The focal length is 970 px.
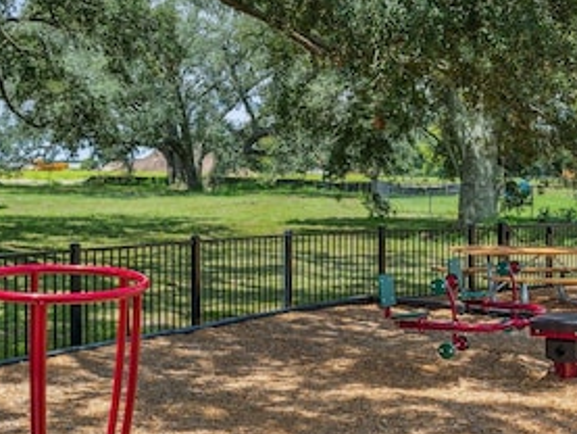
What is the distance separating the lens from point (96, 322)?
40.7 feet

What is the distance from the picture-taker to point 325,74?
27.2 meters

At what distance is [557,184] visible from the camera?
40095 mm

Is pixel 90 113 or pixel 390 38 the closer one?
pixel 390 38

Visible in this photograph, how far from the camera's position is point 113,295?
14.3 feet

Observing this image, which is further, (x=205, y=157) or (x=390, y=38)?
(x=205, y=157)

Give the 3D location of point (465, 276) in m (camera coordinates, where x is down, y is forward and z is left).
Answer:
(0.88, 14.69, -2.65)

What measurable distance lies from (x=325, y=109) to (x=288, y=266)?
15278 millimetres

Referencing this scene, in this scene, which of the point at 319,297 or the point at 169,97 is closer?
the point at 319,297

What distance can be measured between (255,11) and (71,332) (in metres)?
9.01

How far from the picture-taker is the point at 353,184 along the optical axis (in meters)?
62.1

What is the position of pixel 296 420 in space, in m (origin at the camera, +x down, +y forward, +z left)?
(1.60, 7.75, -0.06)

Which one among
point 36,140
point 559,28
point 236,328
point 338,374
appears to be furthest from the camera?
point 36,140

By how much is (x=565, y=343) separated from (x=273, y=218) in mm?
24561

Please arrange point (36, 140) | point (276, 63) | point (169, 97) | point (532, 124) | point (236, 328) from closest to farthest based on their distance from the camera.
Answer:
point (236, 328) → point (532, 124) → point (276, 63) → point (169, 97) → point (36, 140)

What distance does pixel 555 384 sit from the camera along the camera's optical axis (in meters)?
9.20

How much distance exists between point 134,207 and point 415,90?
25.7 meters

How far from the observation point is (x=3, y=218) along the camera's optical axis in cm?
3221

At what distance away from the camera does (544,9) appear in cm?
1446

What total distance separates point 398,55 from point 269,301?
442 centimetres

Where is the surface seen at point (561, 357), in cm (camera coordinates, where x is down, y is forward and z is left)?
(133, 936, -259)

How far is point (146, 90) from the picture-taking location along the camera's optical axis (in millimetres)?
55096

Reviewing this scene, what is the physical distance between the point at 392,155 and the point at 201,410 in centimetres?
2267
